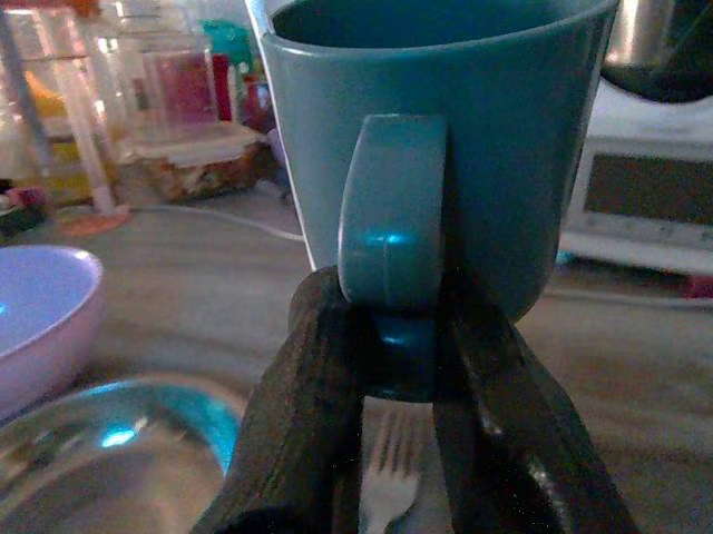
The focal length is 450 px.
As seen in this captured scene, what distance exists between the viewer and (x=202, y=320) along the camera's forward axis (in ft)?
1.107

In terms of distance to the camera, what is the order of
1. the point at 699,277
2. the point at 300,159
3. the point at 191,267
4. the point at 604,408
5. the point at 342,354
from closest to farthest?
the point at 342,354
the point at 300,159
the point at 604,408
the point at 699,277
the point at 191,267

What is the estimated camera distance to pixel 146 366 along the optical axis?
289 mm

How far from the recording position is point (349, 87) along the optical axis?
8.3 cm

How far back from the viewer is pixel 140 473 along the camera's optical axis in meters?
0.203

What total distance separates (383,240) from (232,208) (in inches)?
19.26

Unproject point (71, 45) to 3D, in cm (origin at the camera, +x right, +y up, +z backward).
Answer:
(-28.5, 21.7, -45.0)

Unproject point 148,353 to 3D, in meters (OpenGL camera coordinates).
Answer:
(-0.140, -0.061, -0.303)

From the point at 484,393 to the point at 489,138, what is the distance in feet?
0.158

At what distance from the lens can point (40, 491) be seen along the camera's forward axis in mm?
198

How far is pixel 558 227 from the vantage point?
11.5 centimetres

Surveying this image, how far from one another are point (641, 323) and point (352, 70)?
30.1 centimetres

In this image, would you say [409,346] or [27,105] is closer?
[409,346]

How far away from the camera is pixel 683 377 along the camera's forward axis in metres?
0.254

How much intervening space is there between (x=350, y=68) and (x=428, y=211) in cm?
3.3

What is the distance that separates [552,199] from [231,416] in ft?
0.570

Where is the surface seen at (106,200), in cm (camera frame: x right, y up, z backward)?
(-27.1, 6.6, -48.7)

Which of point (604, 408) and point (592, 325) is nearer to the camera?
point (604, 408)

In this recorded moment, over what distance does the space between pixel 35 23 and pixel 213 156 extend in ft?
0.641

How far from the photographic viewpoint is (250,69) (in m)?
0.665

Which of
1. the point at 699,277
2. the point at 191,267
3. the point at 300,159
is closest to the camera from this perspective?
the point at 300,159

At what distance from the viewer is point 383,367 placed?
0.269 feet

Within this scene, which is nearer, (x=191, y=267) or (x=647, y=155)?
(x=647, y=155)
